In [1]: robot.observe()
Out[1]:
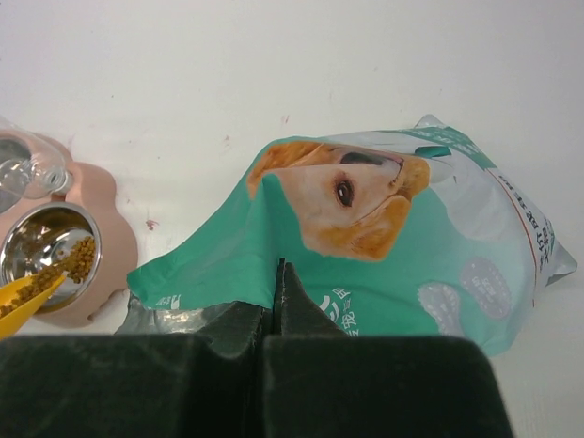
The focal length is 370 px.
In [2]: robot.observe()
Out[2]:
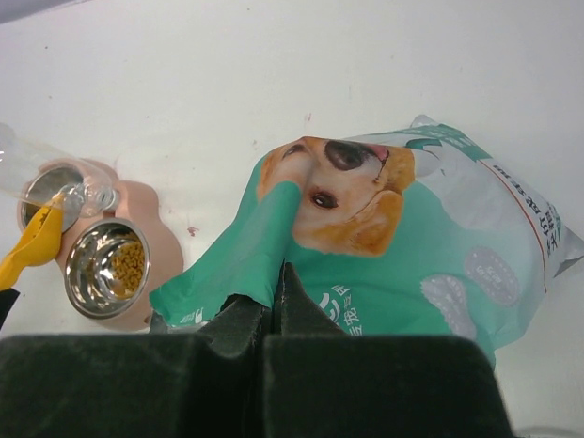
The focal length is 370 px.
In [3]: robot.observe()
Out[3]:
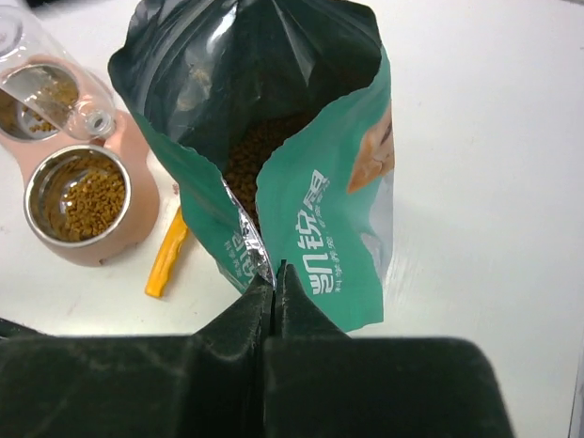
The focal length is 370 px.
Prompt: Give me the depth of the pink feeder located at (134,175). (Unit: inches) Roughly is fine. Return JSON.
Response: {"result_in": 19}

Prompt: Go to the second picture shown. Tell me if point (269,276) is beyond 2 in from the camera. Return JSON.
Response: {"result": true}

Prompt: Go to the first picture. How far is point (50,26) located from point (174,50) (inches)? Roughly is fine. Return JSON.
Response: {"result_in": 9}

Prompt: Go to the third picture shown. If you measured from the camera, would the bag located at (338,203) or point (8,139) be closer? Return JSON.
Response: {"result": "bag located at (338,203)"}

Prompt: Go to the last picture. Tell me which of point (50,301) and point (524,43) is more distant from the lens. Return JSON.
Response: {"result": "point (524,43)"}

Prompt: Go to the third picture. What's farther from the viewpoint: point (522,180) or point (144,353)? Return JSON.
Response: {"result": "point (522,180)"}

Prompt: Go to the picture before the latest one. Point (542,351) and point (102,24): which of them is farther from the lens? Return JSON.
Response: {"result": "point (102,24)"}

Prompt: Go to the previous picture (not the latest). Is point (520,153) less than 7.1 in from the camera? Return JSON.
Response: {"result": false}

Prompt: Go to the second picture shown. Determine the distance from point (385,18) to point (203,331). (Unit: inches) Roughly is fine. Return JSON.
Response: {"result_in": 22}

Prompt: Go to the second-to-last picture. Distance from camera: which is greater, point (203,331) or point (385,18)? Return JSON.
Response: {"result": "point (385,18)"}

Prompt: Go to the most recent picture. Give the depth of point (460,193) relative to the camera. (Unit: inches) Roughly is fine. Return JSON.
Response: {"result_in": 20}

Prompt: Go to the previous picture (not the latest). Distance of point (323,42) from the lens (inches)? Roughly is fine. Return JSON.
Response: {"result_in": 21}

